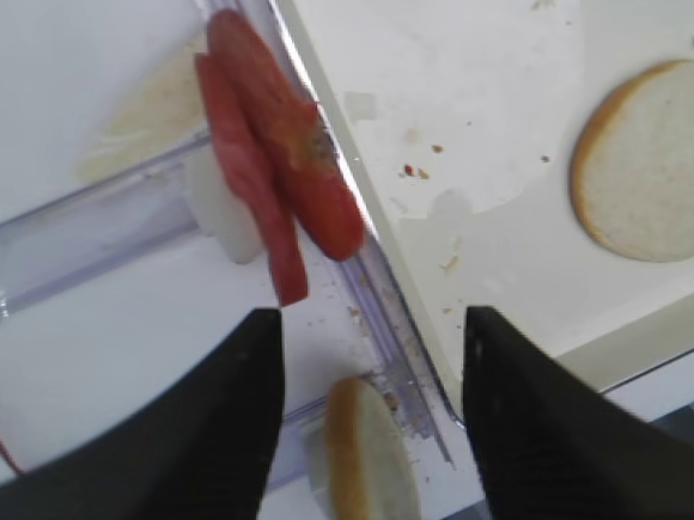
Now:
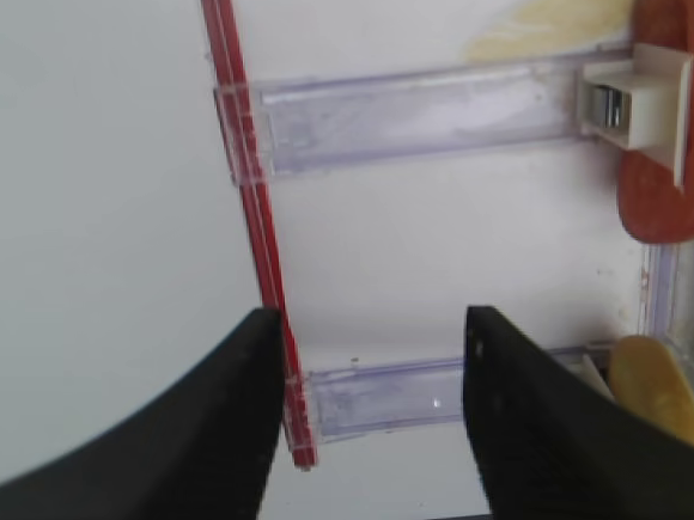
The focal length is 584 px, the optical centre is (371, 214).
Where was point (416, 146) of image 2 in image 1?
[73, 271]
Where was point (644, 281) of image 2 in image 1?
[356, 318]
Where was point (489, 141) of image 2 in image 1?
[142, 245]
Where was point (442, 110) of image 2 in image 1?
[81, 233]
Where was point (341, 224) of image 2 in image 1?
[37, 362]
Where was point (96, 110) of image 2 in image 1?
out of view
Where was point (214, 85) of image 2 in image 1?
out of view
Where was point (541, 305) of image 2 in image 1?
hidden
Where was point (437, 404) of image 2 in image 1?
hidden
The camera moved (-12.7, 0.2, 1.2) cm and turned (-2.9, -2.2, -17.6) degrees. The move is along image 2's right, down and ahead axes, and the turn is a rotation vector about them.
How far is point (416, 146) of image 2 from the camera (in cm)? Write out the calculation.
In image 1: (73, 271)
Lens distortion: small
Without the rotation = (73, 271) rotated by (2.9, 2.2, 17.6) degrees = (102, 153)
Disparity in x = 102 - 416 = -314 px
Pixels from centre = 102 - 371 = -269 px
Depth = (focal length × move right - pixels from centre × move ahead) / disparity = (584 × (-12.7) - (-269) × 1.2) / (-314) = (-7416.8 - (-322.8)) / (-314) = -7094 / (-314) = 22.6 cm
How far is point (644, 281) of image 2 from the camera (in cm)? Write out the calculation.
In image 1: (356, 318)
Lens distortion: small
Without the rotation = (356, 318) rotated by (2.9, 2.2, 17.6) degrees = (352, 282)
Disparity in x = 352 - 644 = -292 px
Pixels from centre = 352 - 371 = -19 px
Depth = (focal length × move right - pixels from centre × move ahead) / disparity = (584 × (-12.7) - (-19) × 1.2) / (-292) = (-7416.8 - (-22.8)) / (-292) = -7394 / (-292) = 25.3 cm
